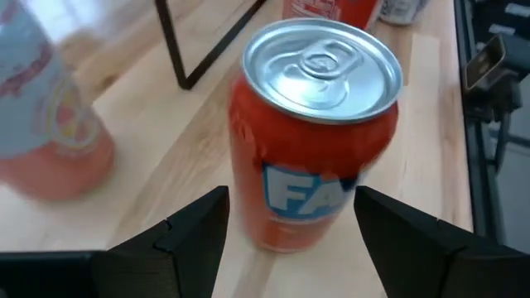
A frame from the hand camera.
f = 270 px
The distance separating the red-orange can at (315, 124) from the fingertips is 4 centimeters.
